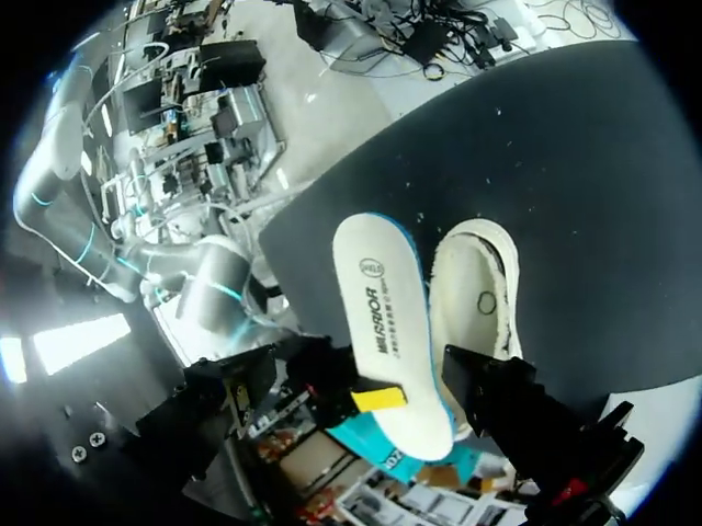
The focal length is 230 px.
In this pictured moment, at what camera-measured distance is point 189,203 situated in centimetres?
277.5

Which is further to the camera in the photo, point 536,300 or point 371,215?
point 536,300

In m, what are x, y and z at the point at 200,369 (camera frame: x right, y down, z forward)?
(-0.056, 0.036, 0.063)

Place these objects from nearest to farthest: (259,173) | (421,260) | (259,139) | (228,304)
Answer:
(421,260)
(228,304)
(259,139)
(259,173)

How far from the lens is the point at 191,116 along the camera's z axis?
6.988ft

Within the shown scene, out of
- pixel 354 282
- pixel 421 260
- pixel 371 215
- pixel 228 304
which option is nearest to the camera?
pixel 371 215

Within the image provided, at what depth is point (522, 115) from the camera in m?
0.118

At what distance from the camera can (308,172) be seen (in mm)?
1475

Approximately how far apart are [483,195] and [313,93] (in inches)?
54.86

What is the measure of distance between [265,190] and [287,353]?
7.098 ft

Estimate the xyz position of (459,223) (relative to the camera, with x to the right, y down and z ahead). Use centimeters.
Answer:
(10.2, -4.6, 21.3)

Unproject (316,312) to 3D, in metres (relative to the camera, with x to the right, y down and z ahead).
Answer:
(-0.103, 0.112, 0.580)

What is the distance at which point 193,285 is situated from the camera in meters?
0.287

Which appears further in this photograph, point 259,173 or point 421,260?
point 259,173

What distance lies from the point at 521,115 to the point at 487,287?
0.170 metres

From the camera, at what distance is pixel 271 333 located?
0.979ft

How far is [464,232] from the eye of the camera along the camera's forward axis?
17.2cm

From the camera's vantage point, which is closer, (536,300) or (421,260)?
(536,300)

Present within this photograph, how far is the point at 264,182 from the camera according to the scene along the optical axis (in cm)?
200.0

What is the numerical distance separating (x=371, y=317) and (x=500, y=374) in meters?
0.097

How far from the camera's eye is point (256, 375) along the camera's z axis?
8.0cm

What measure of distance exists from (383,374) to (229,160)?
2336 millimetres

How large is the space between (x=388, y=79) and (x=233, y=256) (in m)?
0.934
